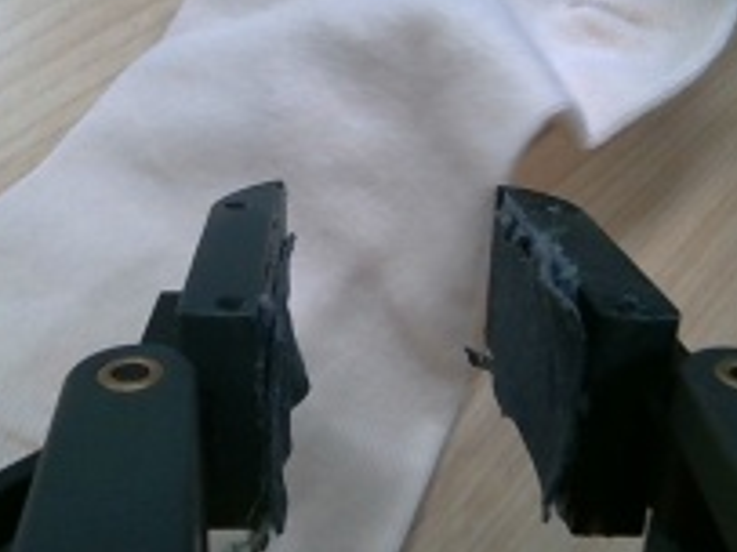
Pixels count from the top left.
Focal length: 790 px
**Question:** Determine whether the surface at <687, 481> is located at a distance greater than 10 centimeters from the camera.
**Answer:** No

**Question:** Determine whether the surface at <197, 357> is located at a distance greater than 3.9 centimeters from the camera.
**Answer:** Yes

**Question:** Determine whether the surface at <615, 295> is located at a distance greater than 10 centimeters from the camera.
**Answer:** No

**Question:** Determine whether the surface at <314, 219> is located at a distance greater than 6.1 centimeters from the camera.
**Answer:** Yes

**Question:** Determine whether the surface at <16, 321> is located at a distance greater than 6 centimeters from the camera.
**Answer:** Yes

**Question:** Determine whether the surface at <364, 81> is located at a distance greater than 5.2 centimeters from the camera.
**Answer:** Yes

